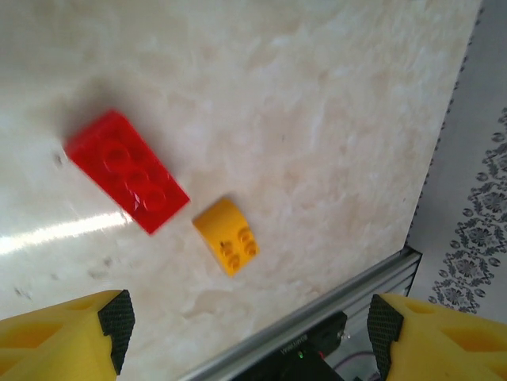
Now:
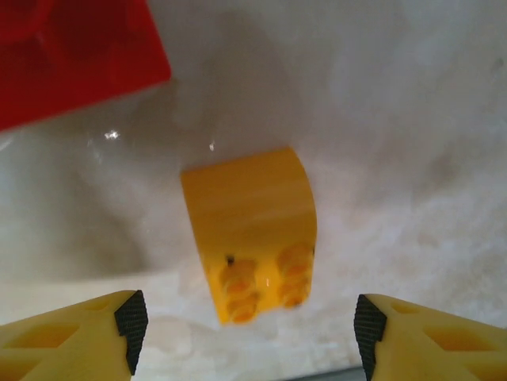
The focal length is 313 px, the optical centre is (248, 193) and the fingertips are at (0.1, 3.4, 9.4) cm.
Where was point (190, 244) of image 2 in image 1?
[204, 248]
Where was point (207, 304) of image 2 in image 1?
[221, 276]
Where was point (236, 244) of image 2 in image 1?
[221, 237]
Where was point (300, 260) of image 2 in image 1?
[245, 234]
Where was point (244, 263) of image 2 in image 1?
[226, 243]
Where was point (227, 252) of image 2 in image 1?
[219, 241]
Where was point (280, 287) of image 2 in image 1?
[244, 248]
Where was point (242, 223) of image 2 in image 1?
[220, 229]
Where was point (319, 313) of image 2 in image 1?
[277, 263]
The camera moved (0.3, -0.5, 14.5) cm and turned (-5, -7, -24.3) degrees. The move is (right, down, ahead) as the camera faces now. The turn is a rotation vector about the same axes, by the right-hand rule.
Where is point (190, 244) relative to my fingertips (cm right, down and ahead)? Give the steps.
Match in image 1: (204, 248)
Lens distortion: small
Without the rotation = (204, 248) rotated by (5, 7, 24.3) degrees = (229, 206)
Parallax in x = 229 - 190 = 39 px
Pixels from centre = 229 - 248 = -19 px
Depth = (focal length * move right - pixels from centre * move ahead) / parallax = (313 * 0.3 - (-19) * 14.5) / 39 = (93.9 - (-275.5)) / 39 = 369.4 / 39 = 9.5 cm
Right of the camera = (x - centre x) * depth / focal length = (190 - 248) * 9.5 / 313 = -1.8 cm
Down from the camera = (y - centre y) * depth / focal length = (244 - 193) * 9.5 / 313 = 1.5 cm
From the fingertips = (right, down, depth) - fingertips = (-1.8, 1.5, 9.5) - (0.1, 3.4, 9.4) = (-1.9, -1.9, 0.1) cm
Would closing now pinch that exact spot? maybe
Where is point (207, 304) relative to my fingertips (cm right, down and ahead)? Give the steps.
Match in image 1: (221, 276)
Lens distortion: small
Without the rotation = (221, 276) rotated by (5, 7, 24.3) degrees = (233, 238)
Parallax in y = 238 - 304 = -66 px
Pixels from centre = 238 - 193 = 45 px
Depth = (focal length * move down - pixels from centre * move ahead) / parallax = (313 * (-0.5) - 45 * 14.5) / (-66) = (-156.5 - 652.5) / (-66) = -809 / (-66) = 12.3 cm
Right of the camera = (x - centre x) * depth / focal length = (207 - 248) * 12.3 / 313 = -1.6 cm
Down from the camera = (y - centre y) * depth / focal length = (304 - 193) * 12.3 / 313 = 4.4 cm
From the fingertips = (right, down, depth) - fingertips = (-1.6, 4.4, 12.3) - (0.1, 3.4, 9.4) = (-1.7, 1.0, 2.9) cm
Would closing now pinch that exact spot? no
